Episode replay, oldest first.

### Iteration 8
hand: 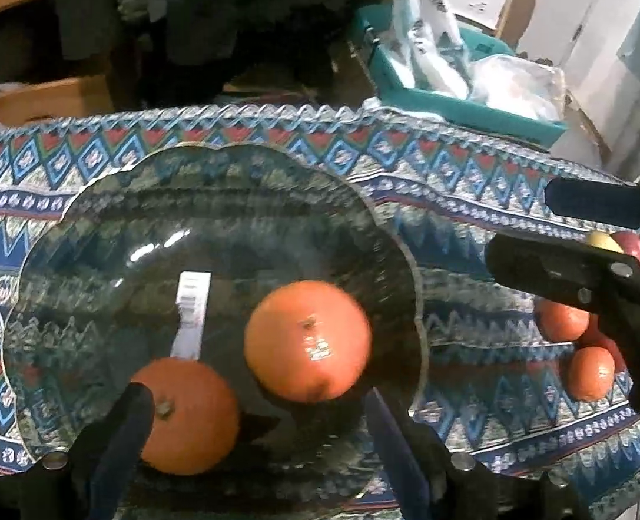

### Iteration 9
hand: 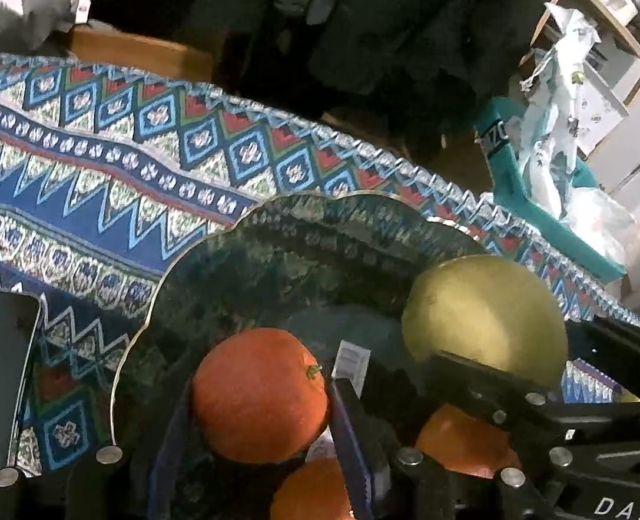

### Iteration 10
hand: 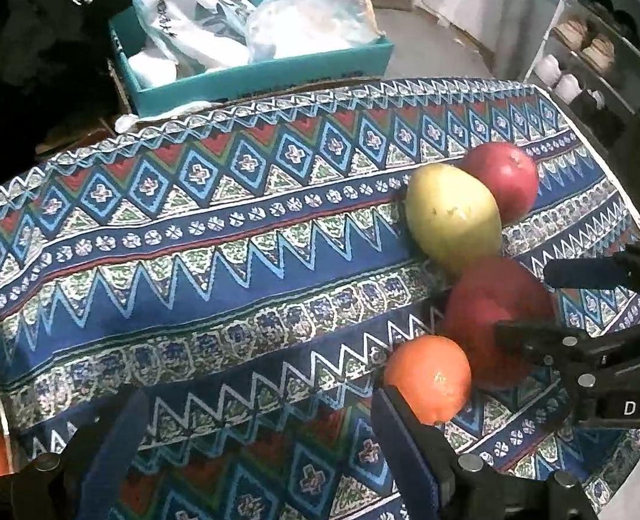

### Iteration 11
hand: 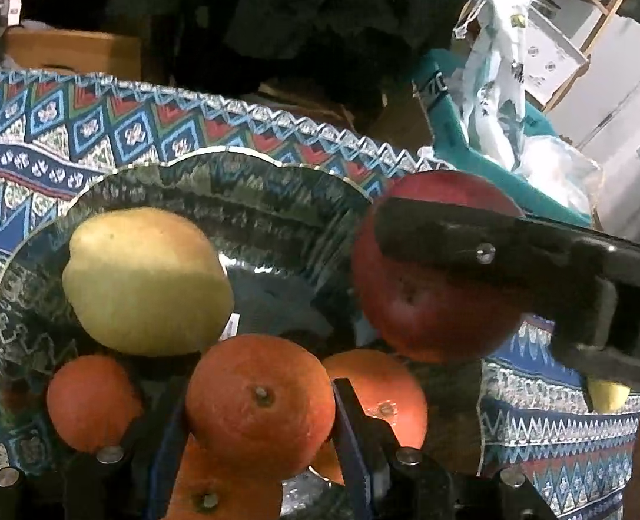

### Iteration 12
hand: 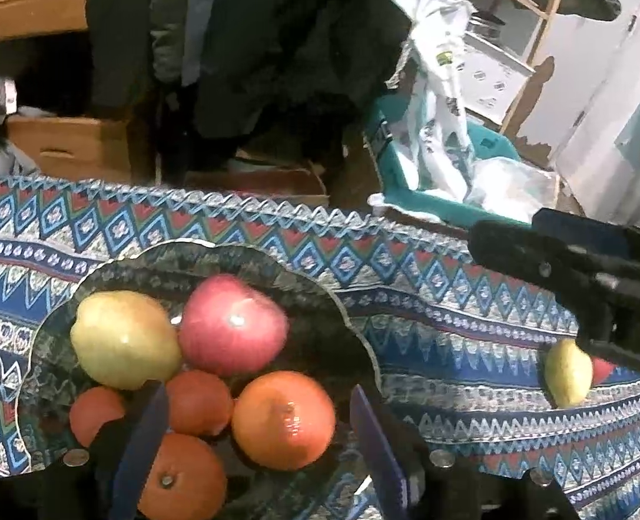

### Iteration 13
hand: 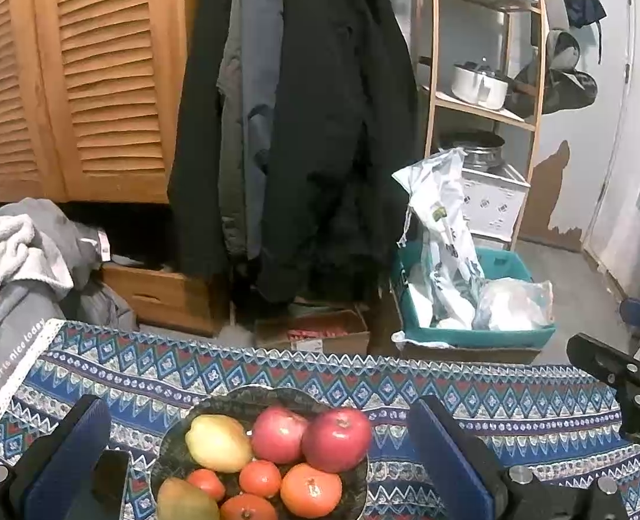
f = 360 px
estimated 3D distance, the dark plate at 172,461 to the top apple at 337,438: 0.192 meters.
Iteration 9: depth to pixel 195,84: 0.242 meters.
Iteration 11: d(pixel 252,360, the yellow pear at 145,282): 0.065 meters.
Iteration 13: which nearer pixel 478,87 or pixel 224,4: Pixel 224,4.
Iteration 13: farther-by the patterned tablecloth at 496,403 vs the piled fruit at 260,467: 0.130 meters.
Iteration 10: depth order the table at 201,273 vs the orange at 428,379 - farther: The table.
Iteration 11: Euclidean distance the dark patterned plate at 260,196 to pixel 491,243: 0.145 meters.
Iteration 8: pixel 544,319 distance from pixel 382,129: 0.217 meters.
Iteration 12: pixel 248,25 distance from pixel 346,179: 0.344 meters.
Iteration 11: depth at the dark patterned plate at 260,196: 0.198 meters.
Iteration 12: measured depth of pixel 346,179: 0.660 meters.
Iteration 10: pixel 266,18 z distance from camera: 0.390 meters.
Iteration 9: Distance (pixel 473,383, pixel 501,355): 0.019 meters.
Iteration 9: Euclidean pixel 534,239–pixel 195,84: 0.327 meters.
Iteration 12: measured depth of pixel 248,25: 0.374 meters.
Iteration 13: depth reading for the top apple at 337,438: 0.325 meters.
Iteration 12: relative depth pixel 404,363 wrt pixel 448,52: -0.152 meters.
